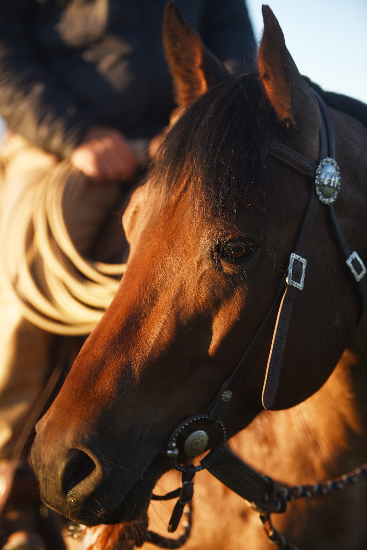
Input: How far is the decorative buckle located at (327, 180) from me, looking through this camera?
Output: 657 mm
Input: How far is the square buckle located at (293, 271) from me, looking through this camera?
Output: 631 mm
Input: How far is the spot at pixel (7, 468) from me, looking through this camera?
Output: 884 mm
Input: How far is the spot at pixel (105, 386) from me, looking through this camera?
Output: 588 mm
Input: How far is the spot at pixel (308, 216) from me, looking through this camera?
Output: 645 mm
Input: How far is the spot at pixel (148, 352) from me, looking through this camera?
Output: 602 mm
